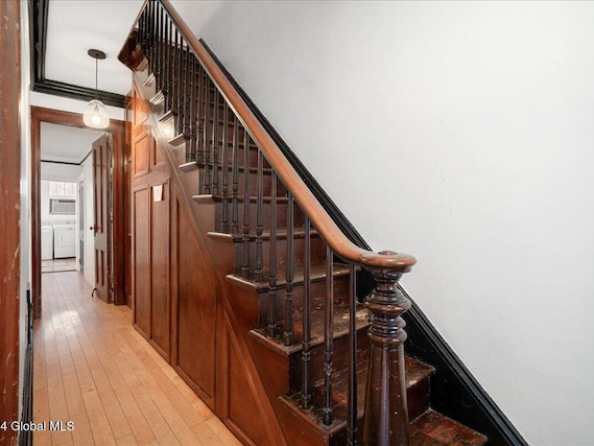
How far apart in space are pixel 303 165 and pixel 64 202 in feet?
34.4

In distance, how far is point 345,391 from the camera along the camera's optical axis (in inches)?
52.4

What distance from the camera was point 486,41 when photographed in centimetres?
133

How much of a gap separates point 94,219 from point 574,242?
5800mm

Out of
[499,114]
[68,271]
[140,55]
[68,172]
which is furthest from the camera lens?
[68,172]

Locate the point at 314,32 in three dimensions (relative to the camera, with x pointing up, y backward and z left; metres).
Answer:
(1.30, -2.14, -0.12)

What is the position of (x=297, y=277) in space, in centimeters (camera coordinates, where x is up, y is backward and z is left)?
(-28, -163, 0)

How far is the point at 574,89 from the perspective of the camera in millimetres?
1129

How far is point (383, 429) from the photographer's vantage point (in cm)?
87

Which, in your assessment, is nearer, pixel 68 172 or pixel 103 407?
pixel 103 407

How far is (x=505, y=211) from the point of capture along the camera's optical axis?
130cm

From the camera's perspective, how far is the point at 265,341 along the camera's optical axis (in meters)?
1.35

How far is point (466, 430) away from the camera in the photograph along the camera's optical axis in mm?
1328

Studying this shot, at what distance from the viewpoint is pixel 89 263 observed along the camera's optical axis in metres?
5.88

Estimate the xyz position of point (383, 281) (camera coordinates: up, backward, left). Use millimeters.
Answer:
(-165, -880, -245)

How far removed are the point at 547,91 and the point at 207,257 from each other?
1816mm

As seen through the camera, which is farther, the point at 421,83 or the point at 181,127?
the point at 181,127

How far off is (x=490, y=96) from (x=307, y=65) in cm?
129

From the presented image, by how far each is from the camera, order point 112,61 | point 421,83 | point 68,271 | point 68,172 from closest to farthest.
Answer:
1. point 421,83
2. point 112,61
3. point 68,271
4. point 68,172

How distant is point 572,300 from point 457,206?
1.80 ft

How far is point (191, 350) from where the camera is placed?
2.18m

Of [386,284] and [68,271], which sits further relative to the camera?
[68,271]

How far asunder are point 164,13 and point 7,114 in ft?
7.85
